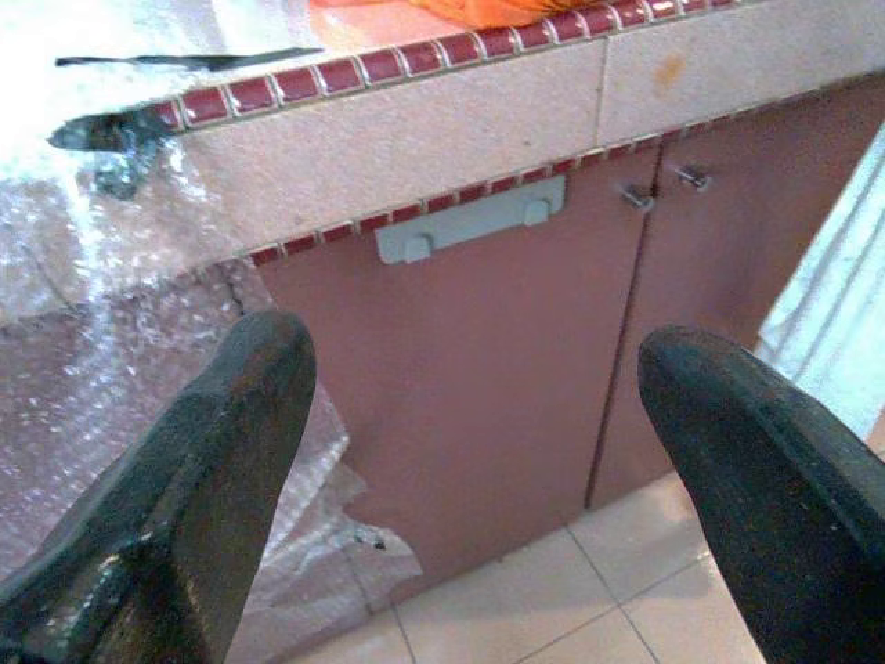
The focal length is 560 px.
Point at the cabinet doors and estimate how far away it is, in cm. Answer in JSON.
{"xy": [484, 375], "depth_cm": 53.4}
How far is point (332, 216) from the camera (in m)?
0.302
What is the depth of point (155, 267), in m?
0.268
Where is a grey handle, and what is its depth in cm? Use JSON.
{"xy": [470, 228], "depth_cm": 40.6}
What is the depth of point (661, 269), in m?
0.543
